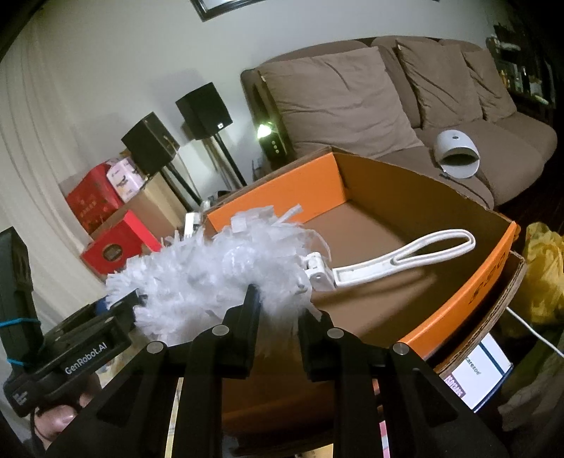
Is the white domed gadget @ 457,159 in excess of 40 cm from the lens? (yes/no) Yes.
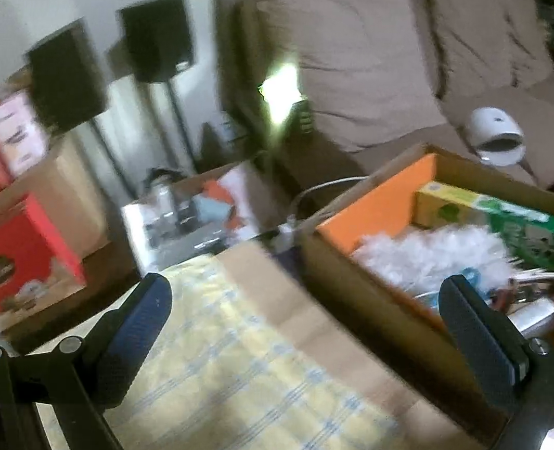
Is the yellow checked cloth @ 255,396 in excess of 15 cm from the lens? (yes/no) Yes.
